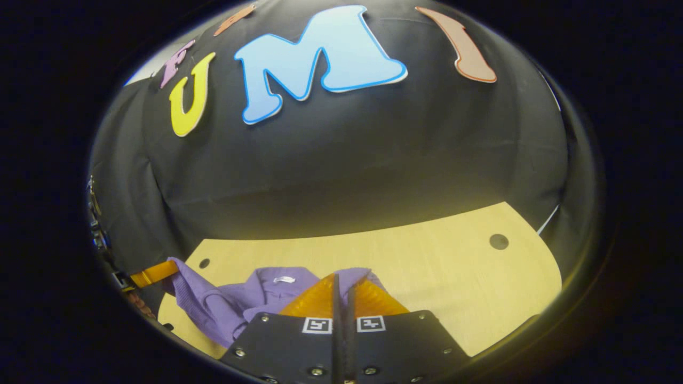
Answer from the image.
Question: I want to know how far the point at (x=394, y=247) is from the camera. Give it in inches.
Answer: The point at (x=394, y=247) sits about 13.7 inches away.

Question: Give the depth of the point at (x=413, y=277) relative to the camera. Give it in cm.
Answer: Close to 26.5 centimetres.

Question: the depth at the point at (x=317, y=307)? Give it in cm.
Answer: Around 8.0 centimetres.

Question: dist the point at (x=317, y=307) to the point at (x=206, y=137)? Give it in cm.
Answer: Approximately 53.8 centimetres.

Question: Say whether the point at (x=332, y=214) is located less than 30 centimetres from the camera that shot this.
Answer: Nope

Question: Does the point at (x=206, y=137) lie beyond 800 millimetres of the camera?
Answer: Nope

